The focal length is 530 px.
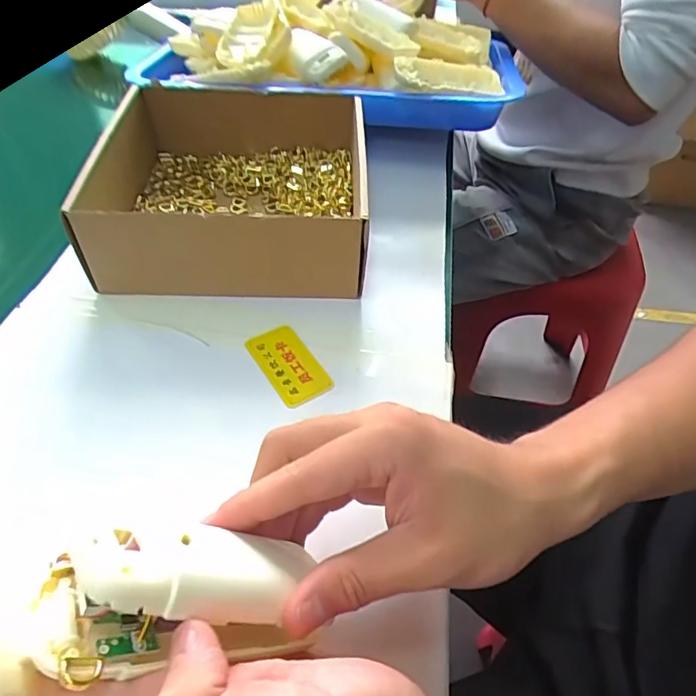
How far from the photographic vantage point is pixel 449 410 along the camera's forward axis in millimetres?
347

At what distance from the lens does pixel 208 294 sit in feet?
1.318

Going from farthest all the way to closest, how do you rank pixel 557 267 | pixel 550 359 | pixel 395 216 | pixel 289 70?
pixel 550 359 → pixel 557 267 → pixel 289 70 → pixel 395 216

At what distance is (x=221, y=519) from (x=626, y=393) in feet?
0.707

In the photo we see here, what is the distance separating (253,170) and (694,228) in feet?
5.183

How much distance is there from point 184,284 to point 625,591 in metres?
0.371

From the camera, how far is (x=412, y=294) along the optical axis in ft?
1.351

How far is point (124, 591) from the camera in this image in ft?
0.520

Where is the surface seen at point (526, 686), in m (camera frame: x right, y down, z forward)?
(0.126, 0.241, 0.378)

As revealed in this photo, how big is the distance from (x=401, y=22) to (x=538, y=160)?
26.9cm

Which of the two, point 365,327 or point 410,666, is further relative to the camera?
point 365,327

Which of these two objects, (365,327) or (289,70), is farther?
(289,70)

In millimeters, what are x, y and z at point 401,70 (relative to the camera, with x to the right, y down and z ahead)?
(49, -253, 485)

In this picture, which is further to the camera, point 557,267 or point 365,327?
point 557,267

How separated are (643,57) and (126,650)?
2.072 feet

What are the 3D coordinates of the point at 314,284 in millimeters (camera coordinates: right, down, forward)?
(-25, -47, 398)

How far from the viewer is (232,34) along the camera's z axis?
1.848 feet

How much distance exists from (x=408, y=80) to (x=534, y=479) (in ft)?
1.275

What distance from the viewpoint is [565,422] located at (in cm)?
27.8

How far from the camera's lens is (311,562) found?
231mm

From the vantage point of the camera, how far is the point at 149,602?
0.531 feet

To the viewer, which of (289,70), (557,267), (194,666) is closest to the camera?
(194,666)

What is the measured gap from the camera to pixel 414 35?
563 mm
